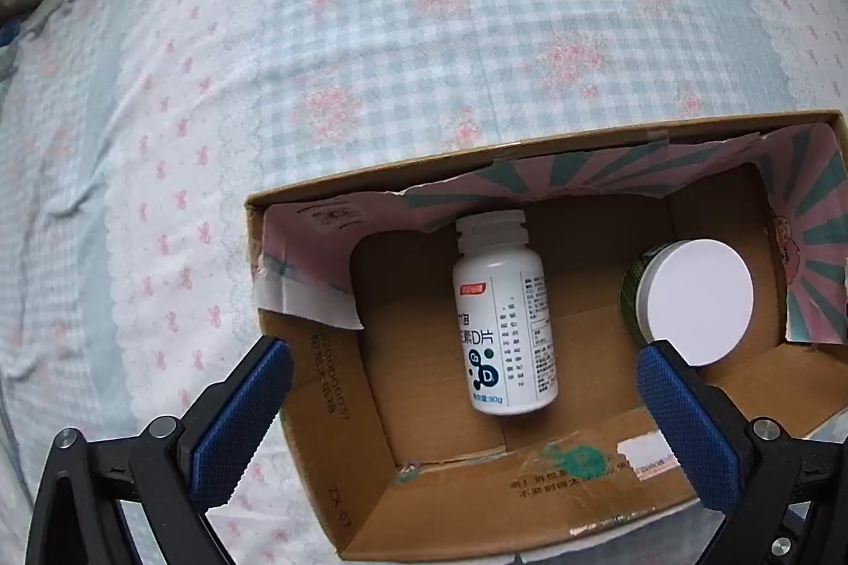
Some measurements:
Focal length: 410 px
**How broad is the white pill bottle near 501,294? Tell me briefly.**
Roughly 5 centimeters.

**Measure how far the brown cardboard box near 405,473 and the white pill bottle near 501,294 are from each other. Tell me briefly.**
I get 13 centimeters.

